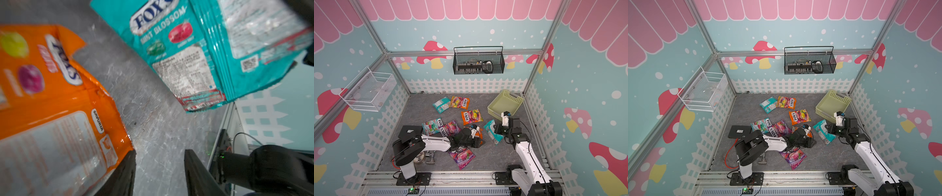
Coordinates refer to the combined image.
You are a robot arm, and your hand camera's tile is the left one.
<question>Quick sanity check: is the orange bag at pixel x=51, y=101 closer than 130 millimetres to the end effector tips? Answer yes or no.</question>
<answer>Yes</answer>
